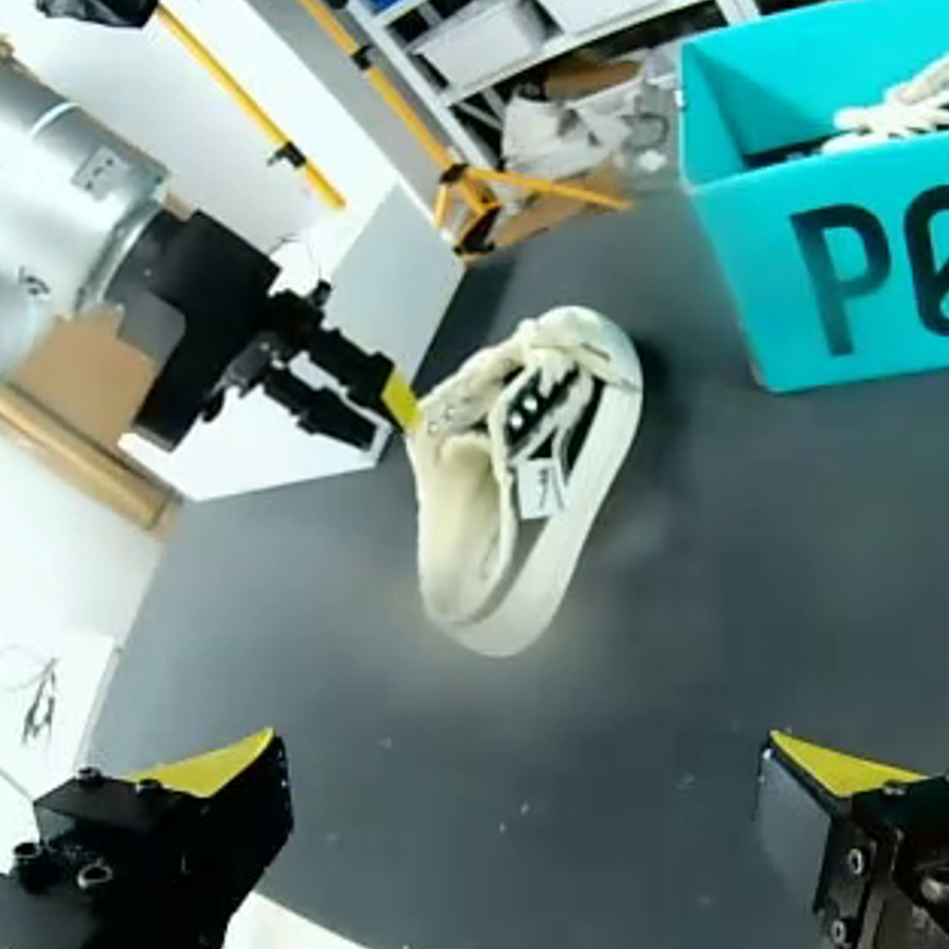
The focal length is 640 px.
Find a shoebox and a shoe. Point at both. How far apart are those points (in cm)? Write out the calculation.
Shoebox: pixel (911, 259), depth ≈ 26.9 cm
Shoe: pixel (519, 441), depth ≈ 37.6 cm
Gap across the image ≈ 22.2 cm
Depth gap = 37.6 − 26.9 = 10.7 cm
Straight-line distance = √(gap across the image² + depth gap²) = √(22.2² + 10.7²) = 24.6 cm
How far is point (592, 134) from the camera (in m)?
2.111
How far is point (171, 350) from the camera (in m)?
0.270
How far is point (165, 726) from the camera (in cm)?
56.4
